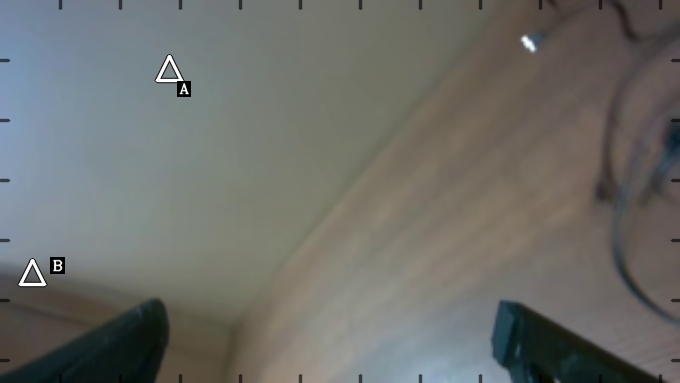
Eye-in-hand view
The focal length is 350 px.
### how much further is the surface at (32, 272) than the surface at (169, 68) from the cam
34 cm

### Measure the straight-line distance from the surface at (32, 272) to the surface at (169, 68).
79 cm

